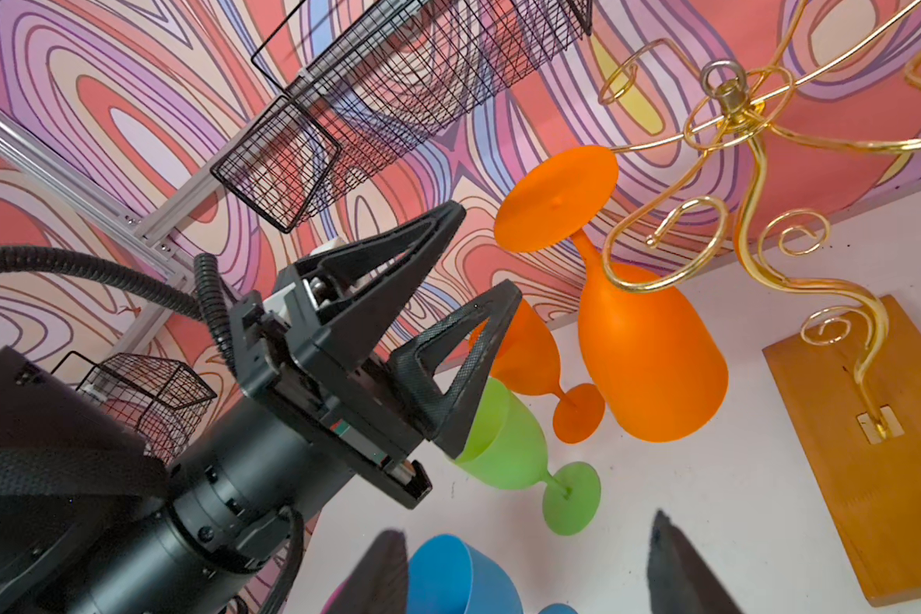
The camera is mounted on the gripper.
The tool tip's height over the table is 39.4cm.
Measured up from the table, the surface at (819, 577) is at 0.0cm.
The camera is 47.1cm above the table.
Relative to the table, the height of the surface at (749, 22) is 22.7cm.
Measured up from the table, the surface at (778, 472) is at 0.0cm.
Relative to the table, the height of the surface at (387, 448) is 35.6cm.
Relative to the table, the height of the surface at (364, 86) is 40.4cm.
